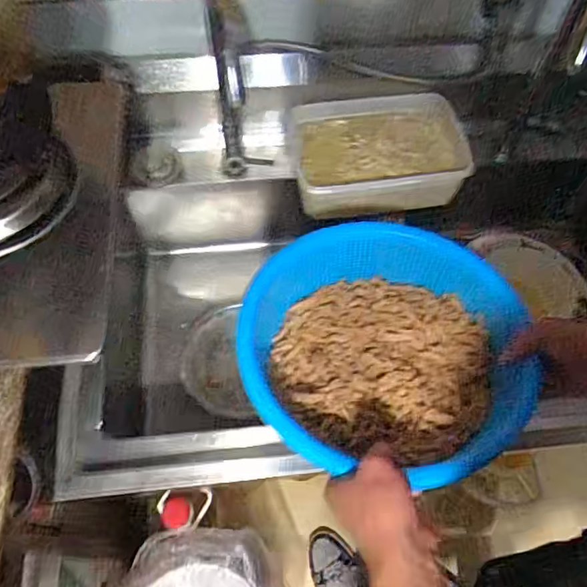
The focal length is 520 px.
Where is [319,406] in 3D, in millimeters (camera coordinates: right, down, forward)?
(28, 120, 546)

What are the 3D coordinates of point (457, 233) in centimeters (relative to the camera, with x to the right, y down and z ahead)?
(30.2, -11.0, 95.2)

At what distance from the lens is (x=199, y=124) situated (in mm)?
876

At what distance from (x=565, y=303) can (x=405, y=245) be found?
476 mm

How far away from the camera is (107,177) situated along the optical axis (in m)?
0.859

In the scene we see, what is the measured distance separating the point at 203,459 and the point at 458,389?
1.074 ft

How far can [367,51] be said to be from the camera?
81.7 centimetres

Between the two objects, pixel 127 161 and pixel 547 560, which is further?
pixel 127 161

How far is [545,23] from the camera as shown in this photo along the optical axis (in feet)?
2.410

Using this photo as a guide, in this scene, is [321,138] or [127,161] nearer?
[321,138]

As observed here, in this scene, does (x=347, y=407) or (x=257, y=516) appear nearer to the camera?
(x=347, y=407)

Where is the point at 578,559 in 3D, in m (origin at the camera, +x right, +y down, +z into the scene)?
(0.234, 0.218, 0.423)

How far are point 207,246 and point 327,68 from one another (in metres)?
0.407

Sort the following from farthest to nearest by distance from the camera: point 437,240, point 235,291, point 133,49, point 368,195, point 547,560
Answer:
point 235,291 > point 133,49 > point 368,195 > point 437,240 > point 547,560

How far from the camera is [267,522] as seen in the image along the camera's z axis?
4.861 feet

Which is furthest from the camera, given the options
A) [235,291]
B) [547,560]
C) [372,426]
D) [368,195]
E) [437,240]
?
[235,291]

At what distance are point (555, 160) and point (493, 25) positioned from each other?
24.2 centimetres

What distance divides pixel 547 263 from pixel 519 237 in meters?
0.070

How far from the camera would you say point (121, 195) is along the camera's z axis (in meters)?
0.869

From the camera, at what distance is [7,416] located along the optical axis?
1.696 ft

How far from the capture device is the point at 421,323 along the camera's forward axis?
616mm

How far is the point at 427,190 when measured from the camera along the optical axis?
2.609 ft

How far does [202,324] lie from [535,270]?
62.1 cm
